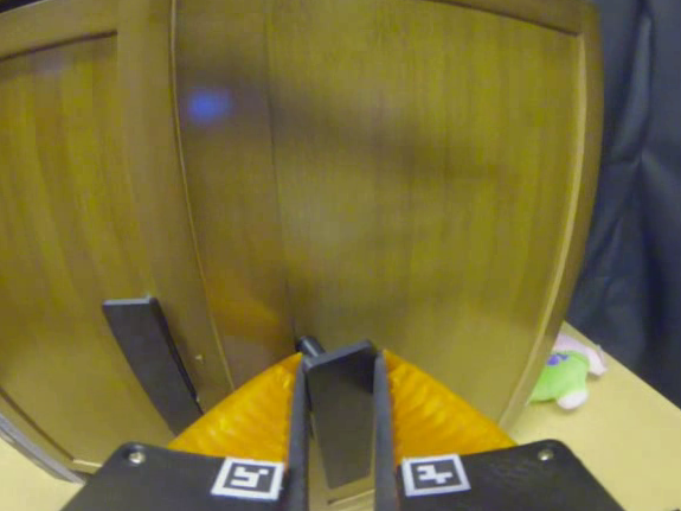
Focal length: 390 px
Does the camera see the surface at (569, 173) at a greater distance than the surface at (498, 52)? Answer yes or no.
Answer:
Yes.
Of the two, the surface at (634, 241) and the surface at (657, 144), which one is farther back?
Answer:
The surface at (634, 241).
For the surface at (560, 294) and the surface at (635, 221), whose distance to the camera is larger?
Answer:
The surface at (635, 221).
In three-dimensional space, how far apart are the surface at (498, 52) and the surface at (560, 294)? Roughly is fine.
Answer:
23cm.
What's the range from the camera to the surface at (563, 174)? Roughly is fine.
Answer:
23cm.
